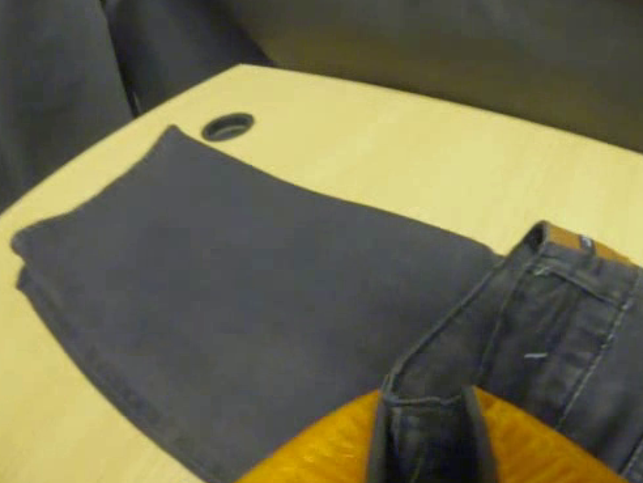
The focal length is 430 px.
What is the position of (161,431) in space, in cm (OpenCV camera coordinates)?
(-9.1, 11.1, 19.0)

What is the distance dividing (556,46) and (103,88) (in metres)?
0.644

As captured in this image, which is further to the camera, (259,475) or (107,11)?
(107,11)

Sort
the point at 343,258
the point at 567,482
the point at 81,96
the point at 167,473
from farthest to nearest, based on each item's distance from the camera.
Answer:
the point at 81,96, the point at 343,258, the point at 167,473, the point at 567,482

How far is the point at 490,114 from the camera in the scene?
39.0cm

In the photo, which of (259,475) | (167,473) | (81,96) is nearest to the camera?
(259,475)

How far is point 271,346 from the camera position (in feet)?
0.723

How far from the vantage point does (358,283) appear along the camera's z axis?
24.2 centimetres

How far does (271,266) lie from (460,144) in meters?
0.215

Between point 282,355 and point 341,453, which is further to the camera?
point 282,355

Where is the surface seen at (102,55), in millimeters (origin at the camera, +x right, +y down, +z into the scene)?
(-355, -304, 518)

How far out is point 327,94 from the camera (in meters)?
0.459

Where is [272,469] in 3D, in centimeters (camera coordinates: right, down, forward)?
(-1.6, 6.6, 9.4)

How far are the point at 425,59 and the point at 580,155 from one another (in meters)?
0.196

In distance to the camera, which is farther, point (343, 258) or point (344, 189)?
point (344, 189)

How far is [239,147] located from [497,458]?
0.374 m

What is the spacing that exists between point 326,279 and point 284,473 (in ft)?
0.534

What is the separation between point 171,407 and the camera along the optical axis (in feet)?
0.651

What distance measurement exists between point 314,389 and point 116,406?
0.122 m

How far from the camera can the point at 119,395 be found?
20.9 cm

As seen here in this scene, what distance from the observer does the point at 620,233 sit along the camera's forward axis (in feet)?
0.819

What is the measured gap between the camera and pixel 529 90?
34.3cm

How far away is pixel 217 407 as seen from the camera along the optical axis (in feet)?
0.643
